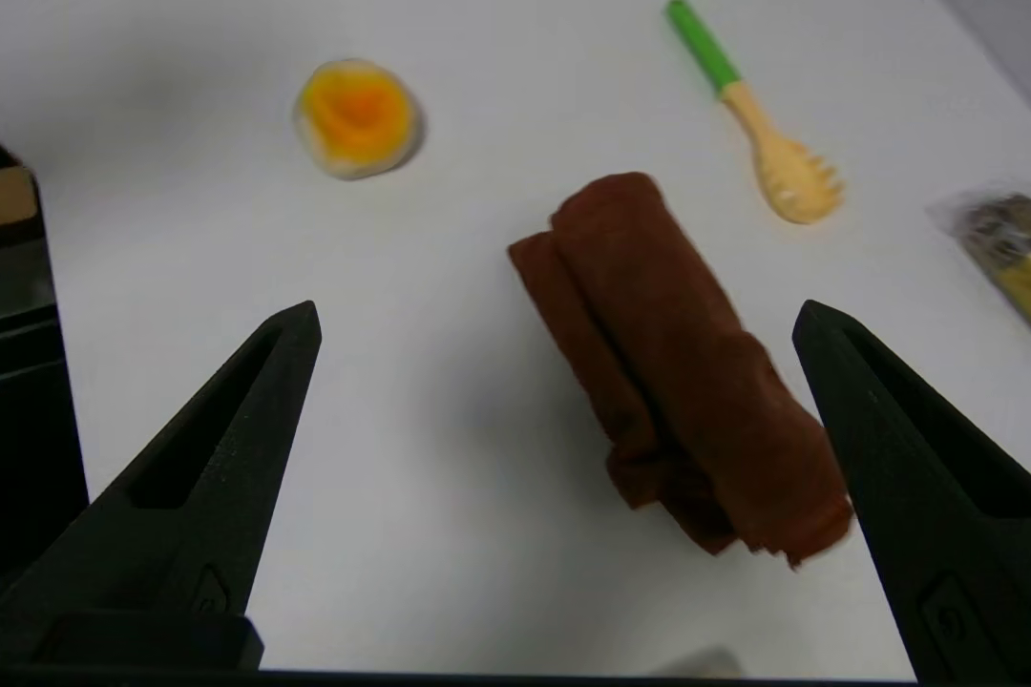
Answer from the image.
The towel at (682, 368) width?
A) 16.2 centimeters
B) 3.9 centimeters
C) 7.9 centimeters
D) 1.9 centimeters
C
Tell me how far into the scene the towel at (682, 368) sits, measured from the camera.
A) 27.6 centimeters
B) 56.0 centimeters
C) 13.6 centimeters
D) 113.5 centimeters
A
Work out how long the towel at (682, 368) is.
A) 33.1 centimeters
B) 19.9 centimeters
B
